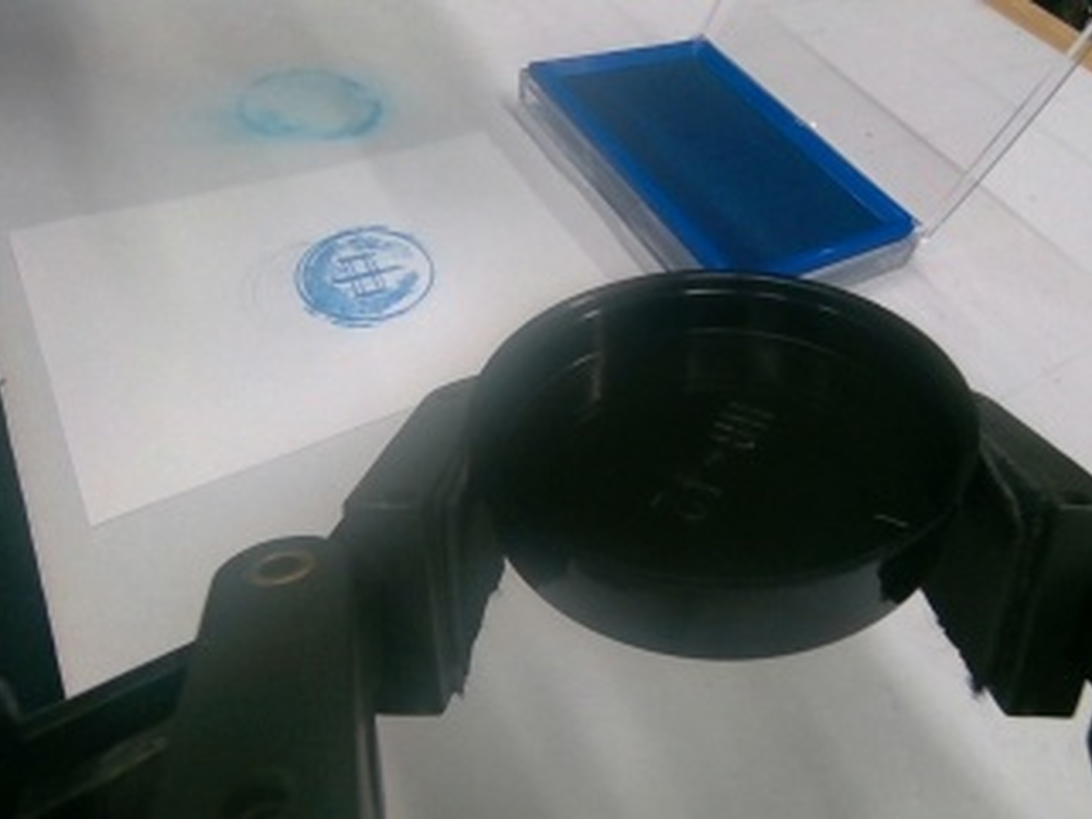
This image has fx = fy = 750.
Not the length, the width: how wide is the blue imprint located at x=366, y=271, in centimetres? 4.0 centimetres wide.
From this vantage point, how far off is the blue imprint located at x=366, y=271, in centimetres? About 22.1 centimetres from the camera.
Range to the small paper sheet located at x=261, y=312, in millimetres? Roughly 205 millimetres.
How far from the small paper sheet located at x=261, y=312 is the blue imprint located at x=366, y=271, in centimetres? I get 3.2 centimetres.
